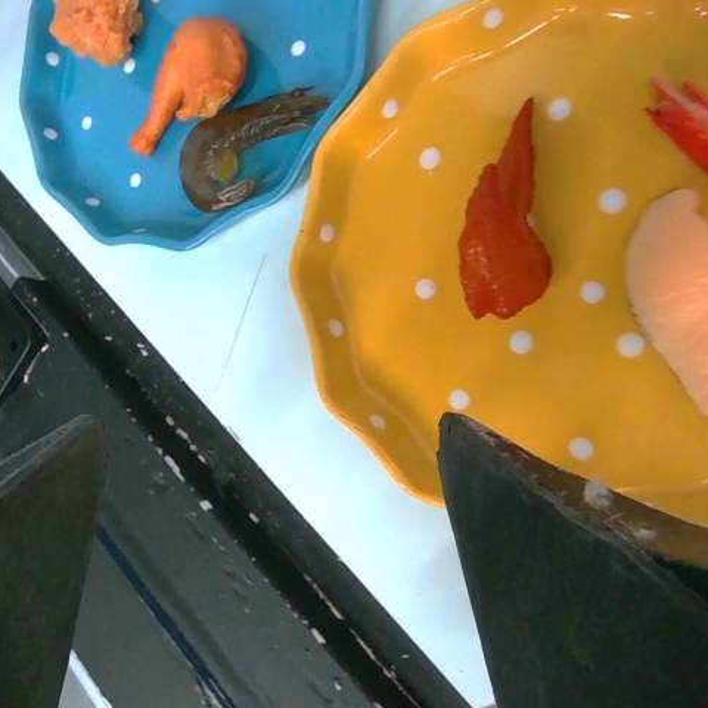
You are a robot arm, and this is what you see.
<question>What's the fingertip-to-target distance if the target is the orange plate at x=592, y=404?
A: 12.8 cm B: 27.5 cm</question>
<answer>A</answer>
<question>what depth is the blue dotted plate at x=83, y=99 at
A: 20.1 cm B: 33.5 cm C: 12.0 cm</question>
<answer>B</answer>
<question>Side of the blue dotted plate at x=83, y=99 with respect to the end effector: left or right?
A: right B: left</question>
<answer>B</answer>
